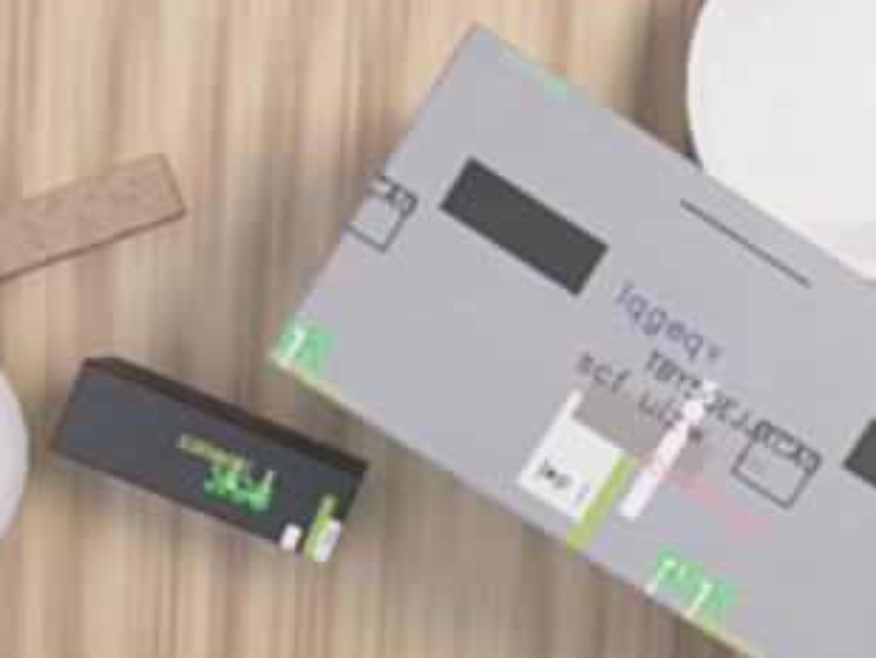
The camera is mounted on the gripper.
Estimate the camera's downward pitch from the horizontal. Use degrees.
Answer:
90
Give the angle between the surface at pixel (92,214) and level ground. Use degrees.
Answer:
0
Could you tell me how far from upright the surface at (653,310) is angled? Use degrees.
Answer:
90
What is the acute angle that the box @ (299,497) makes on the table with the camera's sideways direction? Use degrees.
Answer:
23
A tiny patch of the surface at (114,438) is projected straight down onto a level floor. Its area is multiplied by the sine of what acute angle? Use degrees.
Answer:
90
